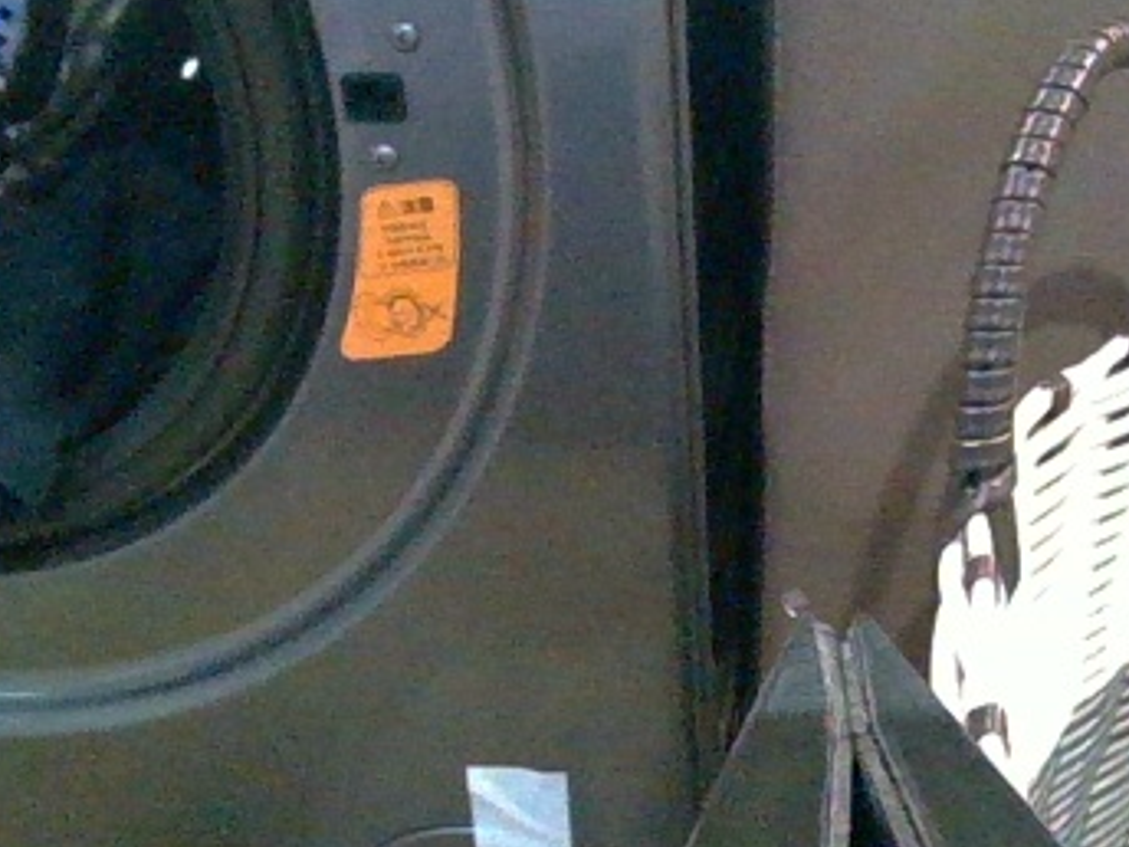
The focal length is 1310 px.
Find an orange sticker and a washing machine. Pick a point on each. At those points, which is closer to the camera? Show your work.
Orange sticker: pixel (405, 300), depth ≈ 42.1 cm
Washing machine: pixel (339, 684), depth ≈ 51.2 cm
Compare the depths: 42.1 < 51.2
Answer: orange sticker
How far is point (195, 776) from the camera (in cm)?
54.9
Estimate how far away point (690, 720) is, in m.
0.505
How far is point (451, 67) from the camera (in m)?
0.377
